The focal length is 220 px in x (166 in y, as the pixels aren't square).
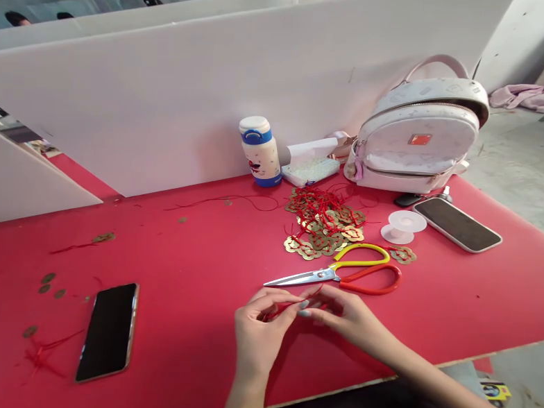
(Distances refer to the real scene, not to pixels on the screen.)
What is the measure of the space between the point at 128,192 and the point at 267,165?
1.398 feet

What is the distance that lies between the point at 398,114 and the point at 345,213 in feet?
0.846

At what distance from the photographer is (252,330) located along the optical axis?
0.267m

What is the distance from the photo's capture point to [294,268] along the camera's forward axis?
1.353 feet

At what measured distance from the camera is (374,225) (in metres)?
0.459

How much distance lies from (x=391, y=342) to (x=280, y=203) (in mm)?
375

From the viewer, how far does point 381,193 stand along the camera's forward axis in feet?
1.697

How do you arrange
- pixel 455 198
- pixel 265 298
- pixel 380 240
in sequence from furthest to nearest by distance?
1. pixel 455 198
2. pixel 380 240
3. pixel 265 298

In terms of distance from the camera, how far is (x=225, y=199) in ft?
1.880

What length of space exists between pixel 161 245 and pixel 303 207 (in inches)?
13.47

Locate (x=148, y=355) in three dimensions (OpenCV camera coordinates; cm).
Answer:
(-20.9, 34.0, 37.4)

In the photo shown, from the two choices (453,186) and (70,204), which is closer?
(453,186)

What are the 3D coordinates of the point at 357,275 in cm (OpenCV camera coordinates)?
(15.0, 16.7, 38.2)

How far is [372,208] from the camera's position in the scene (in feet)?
1.620

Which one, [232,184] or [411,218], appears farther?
[232,184]

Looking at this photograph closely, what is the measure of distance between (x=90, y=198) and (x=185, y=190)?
26.0 cm

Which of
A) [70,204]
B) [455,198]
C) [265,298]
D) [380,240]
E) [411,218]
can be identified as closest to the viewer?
[265,298]

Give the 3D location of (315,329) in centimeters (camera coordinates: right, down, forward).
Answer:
(6.6, 25.5, 33.3)

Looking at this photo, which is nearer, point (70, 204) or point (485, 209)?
point (485, 209)

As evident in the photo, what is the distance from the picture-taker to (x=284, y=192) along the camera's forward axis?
568 mm

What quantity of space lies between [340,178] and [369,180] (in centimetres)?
9.2

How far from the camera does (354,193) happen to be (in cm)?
52.9

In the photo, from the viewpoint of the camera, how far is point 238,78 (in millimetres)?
441
